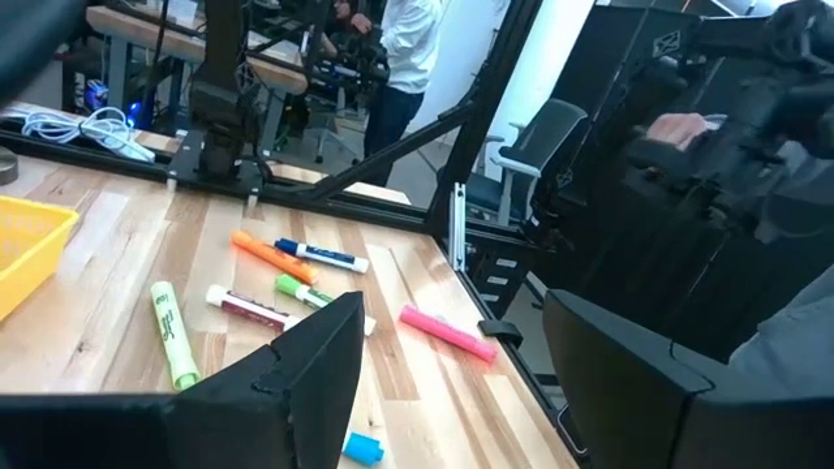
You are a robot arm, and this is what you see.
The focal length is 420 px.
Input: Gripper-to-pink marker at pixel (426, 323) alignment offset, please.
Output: Left by 3 mm, down by 208 mm.
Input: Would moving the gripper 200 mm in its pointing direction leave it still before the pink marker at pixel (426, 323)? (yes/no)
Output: Yes.
